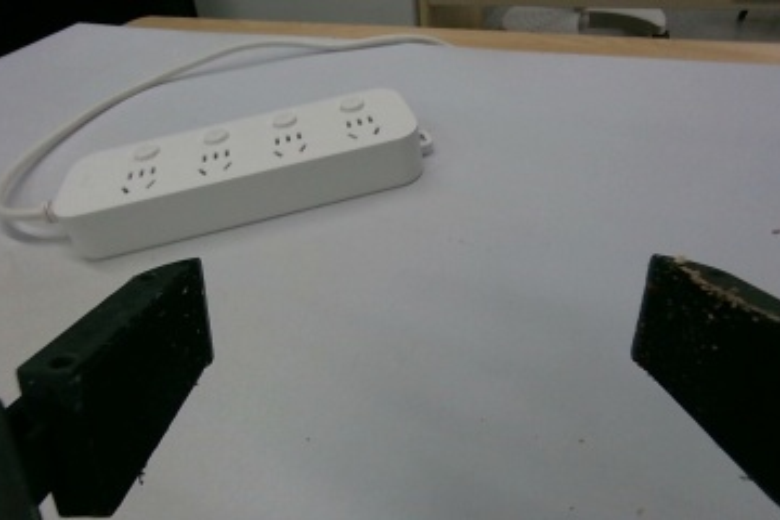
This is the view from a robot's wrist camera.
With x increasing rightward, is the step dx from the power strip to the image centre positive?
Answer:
Yes.
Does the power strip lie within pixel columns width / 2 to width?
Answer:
No.
